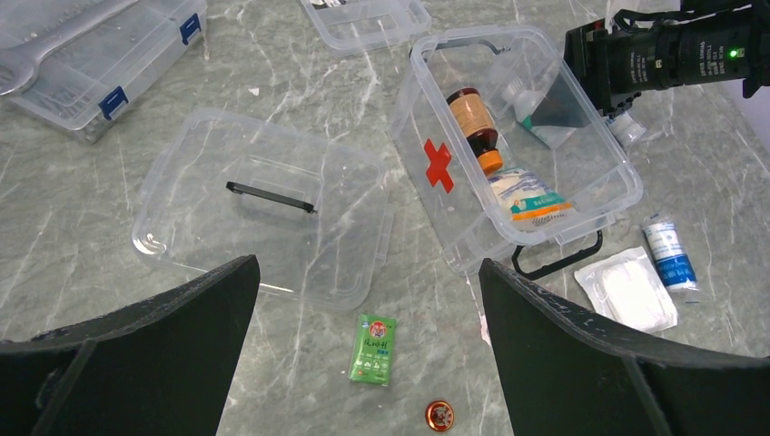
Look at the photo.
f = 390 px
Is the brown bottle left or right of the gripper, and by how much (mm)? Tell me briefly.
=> 108 mm to the right, more or less.
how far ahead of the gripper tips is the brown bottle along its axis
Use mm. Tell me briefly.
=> 289 mm forward.
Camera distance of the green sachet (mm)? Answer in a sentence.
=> It's 348 mm away.
